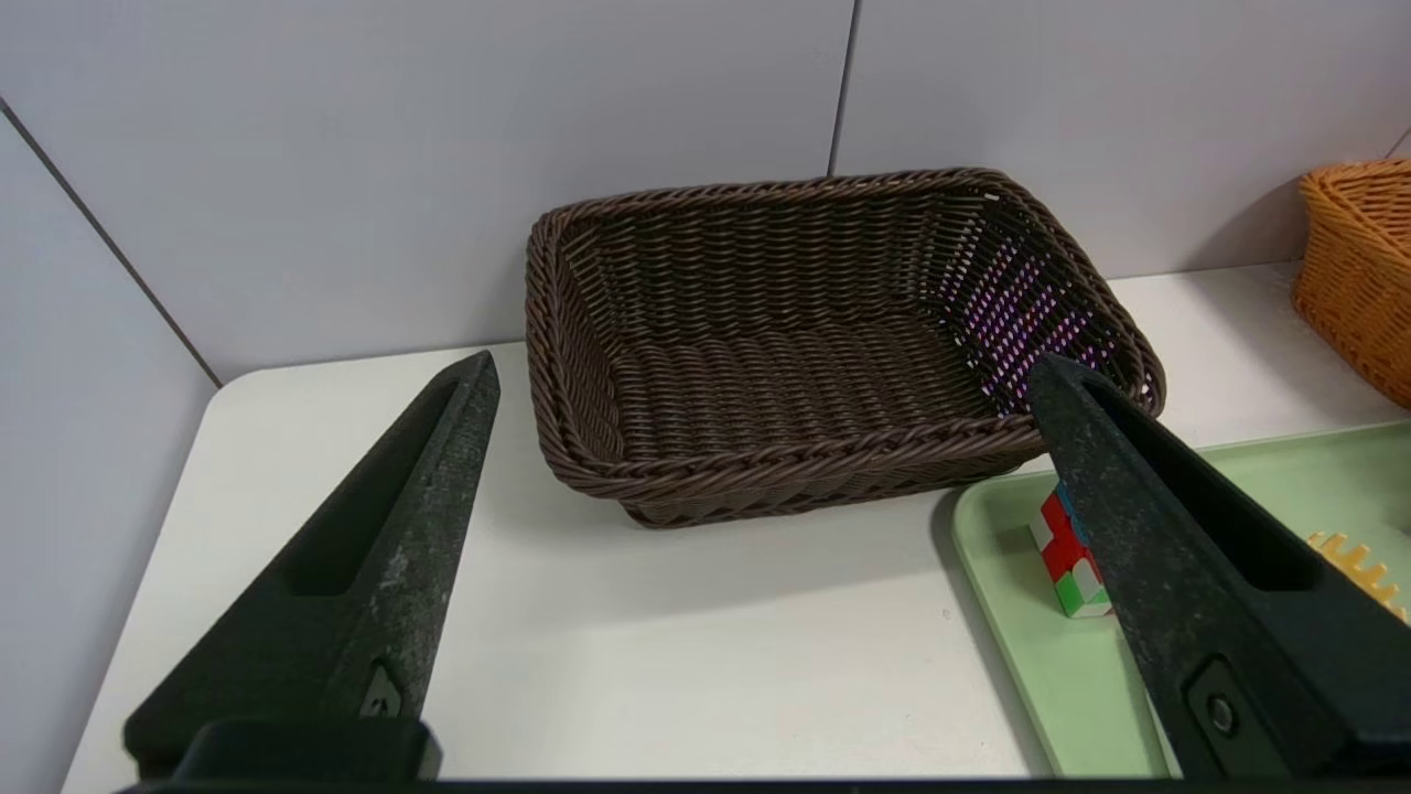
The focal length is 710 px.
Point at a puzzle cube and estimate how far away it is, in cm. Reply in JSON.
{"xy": [1055, 527], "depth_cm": 36.4}
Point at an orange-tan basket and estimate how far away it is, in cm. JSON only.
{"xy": [1354, 279], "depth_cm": 45.7}
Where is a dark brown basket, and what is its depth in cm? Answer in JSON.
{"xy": [790, 329], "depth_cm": 48.1}
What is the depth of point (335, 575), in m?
0.075
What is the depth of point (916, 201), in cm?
43.9
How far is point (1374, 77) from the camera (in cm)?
44.0
